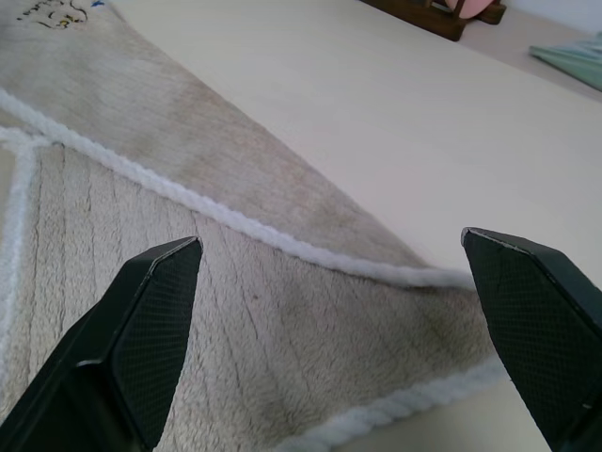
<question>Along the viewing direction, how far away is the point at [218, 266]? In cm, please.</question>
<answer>17.2 centimeters, roughly.</answer>
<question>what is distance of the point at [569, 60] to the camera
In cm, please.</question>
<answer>37.6 centimeters or so.</answer>
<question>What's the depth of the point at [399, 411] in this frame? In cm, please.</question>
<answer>Approximately 13.3 centimeters.</answer>
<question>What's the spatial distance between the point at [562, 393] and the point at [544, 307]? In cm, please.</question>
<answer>It's about 1.5 centimeters.</answer>
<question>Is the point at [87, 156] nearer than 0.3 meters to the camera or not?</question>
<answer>Yes.</answer>
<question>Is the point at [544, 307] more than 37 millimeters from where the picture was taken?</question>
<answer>Yes.</answer>
